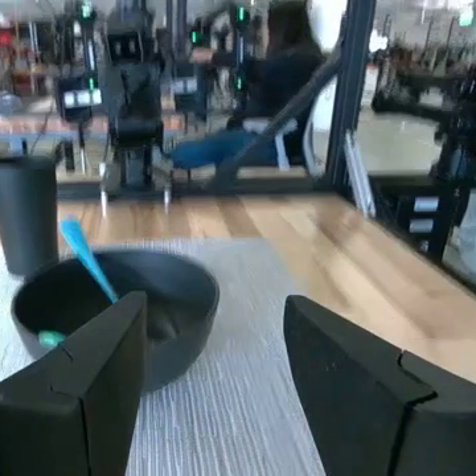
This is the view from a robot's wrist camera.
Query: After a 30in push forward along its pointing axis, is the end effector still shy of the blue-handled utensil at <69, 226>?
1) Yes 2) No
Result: 2
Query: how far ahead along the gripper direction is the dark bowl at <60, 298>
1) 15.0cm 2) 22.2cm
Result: 2
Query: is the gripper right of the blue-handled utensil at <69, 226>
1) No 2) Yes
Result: 2
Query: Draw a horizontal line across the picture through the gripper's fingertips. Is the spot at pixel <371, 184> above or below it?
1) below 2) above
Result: 2
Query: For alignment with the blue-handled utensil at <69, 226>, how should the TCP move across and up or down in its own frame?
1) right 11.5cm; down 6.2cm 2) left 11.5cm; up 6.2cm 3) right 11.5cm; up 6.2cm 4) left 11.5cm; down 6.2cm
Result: 4
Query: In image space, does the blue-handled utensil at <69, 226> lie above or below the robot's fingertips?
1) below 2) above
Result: 2
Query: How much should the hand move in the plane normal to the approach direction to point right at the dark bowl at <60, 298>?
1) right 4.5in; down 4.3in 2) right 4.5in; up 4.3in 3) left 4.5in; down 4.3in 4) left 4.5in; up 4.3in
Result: 3
